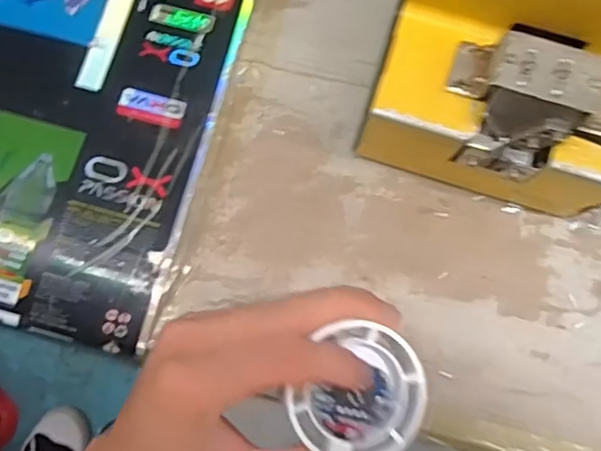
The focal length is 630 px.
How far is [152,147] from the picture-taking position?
359 mm

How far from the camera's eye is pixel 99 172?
13.89 inches

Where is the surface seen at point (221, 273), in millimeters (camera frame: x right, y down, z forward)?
(-45, 26, 349)

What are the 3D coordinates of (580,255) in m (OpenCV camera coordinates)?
(0.153, 0.016, 0.353)

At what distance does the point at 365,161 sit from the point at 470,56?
97 mm

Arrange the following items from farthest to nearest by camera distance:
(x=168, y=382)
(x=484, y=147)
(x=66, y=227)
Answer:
(x=66, y=227), (x=484, y=147), (x=168, y=382)

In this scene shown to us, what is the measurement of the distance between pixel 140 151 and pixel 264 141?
0.072 metres

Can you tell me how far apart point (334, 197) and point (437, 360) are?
0.342 ft

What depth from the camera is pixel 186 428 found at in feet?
0.741

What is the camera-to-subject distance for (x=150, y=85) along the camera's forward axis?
14.52 inches

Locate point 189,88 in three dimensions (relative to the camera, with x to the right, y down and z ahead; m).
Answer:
(-0.067, -0.082, 0.369)

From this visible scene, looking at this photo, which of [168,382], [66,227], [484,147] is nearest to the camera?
[168,382]

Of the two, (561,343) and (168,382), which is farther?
(561,343)

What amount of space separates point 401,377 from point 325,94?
185 mm

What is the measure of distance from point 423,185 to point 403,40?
9.6cm

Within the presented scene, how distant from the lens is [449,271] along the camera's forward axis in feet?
1.153

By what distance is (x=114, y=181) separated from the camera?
35.3 cm

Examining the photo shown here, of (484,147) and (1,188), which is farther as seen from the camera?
(1,188)

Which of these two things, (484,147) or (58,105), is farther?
(58,105)

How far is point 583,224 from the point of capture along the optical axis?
35.6cm

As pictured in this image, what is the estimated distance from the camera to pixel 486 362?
344 millimetres

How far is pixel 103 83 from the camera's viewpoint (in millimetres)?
367

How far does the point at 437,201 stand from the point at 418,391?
5.34 inches
